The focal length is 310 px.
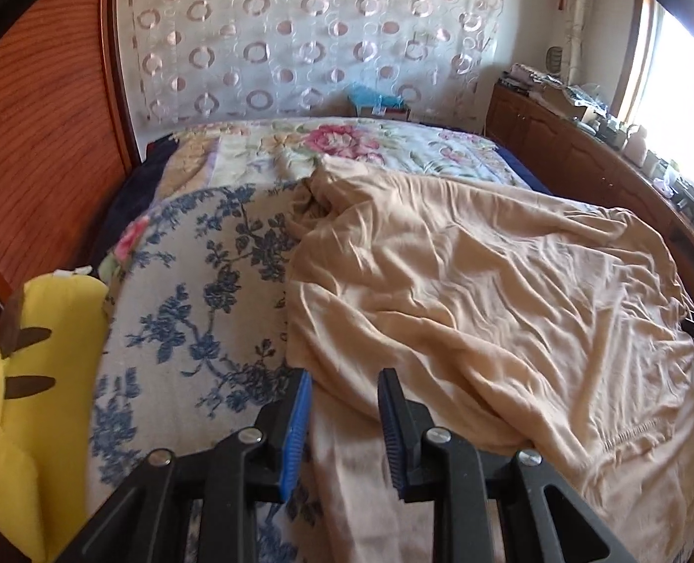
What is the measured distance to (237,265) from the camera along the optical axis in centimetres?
19.7

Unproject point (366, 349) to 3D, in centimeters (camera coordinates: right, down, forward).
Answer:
(0.9, 3.3, 14.5)

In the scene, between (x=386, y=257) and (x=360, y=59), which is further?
(x=360, y=59)

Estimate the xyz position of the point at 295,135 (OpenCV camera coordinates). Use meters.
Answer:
(-0.185, -0.532, 1.006)

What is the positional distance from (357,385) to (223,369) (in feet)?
0.235

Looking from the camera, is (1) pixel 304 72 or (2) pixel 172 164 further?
(1) pixel 304 72

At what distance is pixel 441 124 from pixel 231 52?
143.4 cm

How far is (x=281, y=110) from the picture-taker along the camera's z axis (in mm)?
1648

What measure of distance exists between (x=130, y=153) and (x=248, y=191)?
0.945m

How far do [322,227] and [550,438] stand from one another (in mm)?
167

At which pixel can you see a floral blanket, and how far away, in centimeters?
[191,308], 17.1 centimeters

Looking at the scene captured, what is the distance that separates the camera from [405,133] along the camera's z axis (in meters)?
1.119

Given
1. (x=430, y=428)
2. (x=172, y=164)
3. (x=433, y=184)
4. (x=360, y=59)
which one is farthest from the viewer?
(x=360, y=59)

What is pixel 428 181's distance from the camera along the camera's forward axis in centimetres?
22.2

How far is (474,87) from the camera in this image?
1647mm

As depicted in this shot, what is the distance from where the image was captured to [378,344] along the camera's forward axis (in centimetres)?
14.5

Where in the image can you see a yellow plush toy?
(27, 407)

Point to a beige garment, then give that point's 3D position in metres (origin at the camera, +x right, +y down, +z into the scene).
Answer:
[473,293], at (0.080, 0.007, 0.181)

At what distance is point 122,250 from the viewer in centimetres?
45.3

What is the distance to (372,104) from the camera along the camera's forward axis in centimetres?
156.3
